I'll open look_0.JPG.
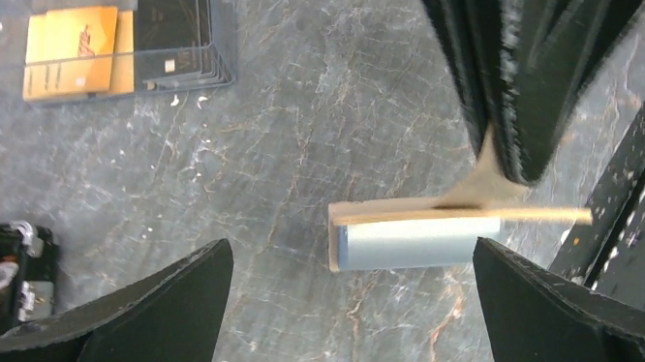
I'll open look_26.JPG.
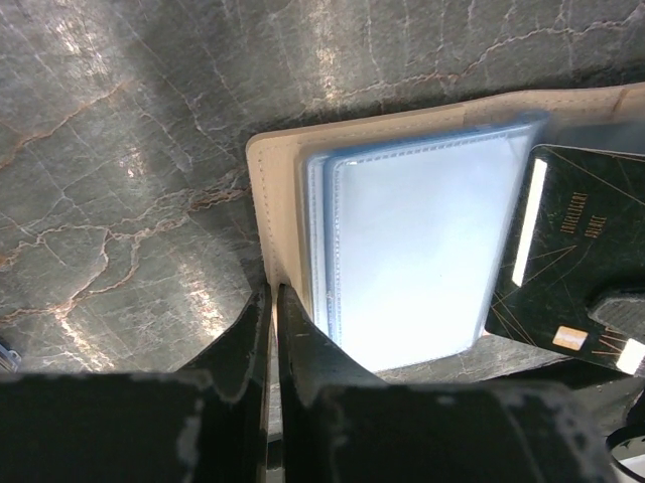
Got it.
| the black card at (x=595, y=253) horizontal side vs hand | Right |
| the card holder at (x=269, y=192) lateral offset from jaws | 0.1 cm to the left |
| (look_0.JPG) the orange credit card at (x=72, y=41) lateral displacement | 26.0 cm to the left |
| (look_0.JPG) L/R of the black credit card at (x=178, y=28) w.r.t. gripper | Left |
